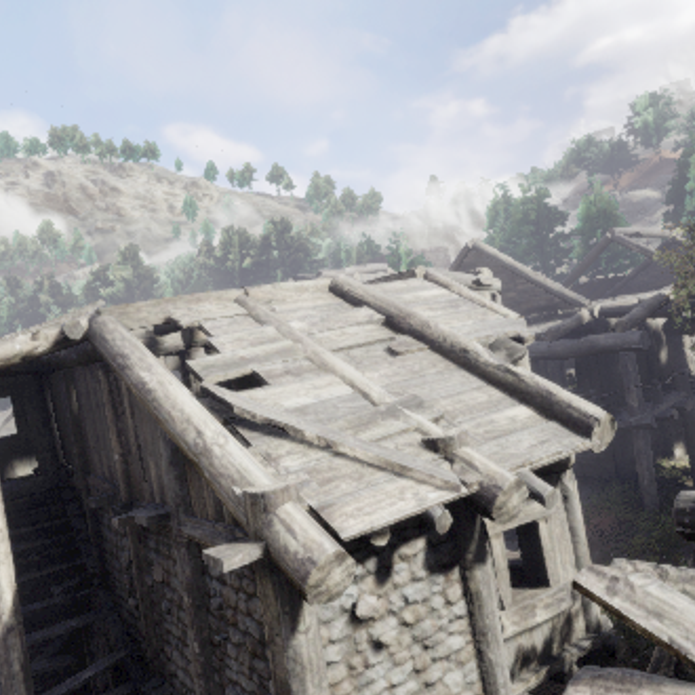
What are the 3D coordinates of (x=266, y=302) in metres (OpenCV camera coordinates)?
(-1.49, -0.78, 12.24)

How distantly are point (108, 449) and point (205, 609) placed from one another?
3988 millimetres

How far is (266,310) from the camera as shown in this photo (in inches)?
456

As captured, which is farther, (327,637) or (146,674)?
(146,674)

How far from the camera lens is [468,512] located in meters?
8.14

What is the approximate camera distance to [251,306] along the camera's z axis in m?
11.7

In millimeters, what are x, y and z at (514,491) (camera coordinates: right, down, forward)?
(1891, 1664, 7691)

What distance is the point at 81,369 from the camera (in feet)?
39.4

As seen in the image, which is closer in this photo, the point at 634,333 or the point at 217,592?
the point at 217,592

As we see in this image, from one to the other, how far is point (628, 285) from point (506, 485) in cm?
3173

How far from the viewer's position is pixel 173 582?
31.4 ft

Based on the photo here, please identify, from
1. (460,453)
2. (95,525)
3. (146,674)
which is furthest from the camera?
(95,525)

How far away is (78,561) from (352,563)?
866 cm

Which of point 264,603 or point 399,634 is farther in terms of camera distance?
point 399,634

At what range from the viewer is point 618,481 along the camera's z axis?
20.0 metres

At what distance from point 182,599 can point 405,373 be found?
15.1ft

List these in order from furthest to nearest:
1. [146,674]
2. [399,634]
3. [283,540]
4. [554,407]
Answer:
1. [146,674]
2. [554,407]
3. [399,634]
4. [283,540]

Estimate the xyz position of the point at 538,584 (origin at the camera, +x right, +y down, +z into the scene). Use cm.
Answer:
(264, 332, 936)

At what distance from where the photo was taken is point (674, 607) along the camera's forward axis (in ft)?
14.0

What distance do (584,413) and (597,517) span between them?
11548 millimetres

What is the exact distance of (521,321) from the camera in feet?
42.8

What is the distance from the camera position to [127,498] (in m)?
10.6

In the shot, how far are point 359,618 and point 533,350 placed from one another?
15651 mm
